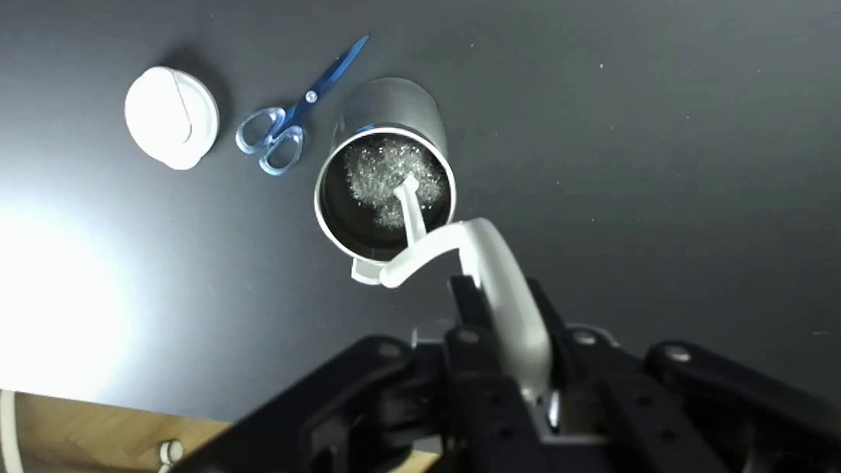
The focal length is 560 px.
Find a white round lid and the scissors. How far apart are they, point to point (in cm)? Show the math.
White round lid: at (172, 110), depth: about 52.9 cm
Scissors: at (285, 132), depth: about 54.7 cm
Offset across the image: about 10.4 cm
Depth offset = 54.7 - 52.9 = 1.8 cm
Straight-line distance = sqrt(offset across the image^2 + depth offset^2) = sqrt(10.4^2 + 1.8^2) = 10.6 cm
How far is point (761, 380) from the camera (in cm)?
11.2
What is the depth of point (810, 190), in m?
0.570
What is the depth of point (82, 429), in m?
1.633
